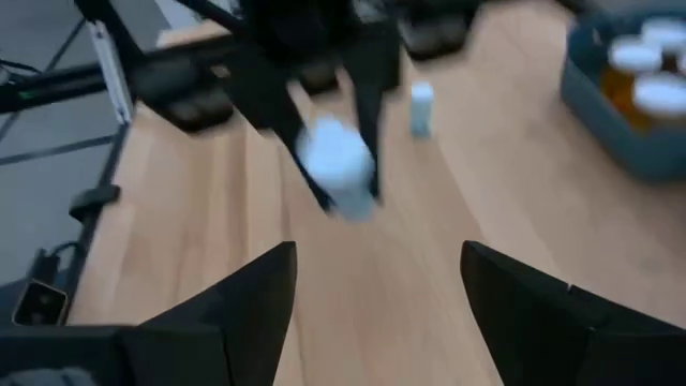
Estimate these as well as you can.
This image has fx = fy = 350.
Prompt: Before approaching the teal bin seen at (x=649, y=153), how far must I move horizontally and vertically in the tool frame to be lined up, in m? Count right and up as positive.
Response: [0.273, -0.021]

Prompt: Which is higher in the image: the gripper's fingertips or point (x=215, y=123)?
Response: Point (x=215, y=123)

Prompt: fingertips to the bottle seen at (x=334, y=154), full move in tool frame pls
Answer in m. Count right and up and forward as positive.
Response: [-0.014, 0.022, 0.040]

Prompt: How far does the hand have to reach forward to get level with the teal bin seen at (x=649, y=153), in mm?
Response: 219

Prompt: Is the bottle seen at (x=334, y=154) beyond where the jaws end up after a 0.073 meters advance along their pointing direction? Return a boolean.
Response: False

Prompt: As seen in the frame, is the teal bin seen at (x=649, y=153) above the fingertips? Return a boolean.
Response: True

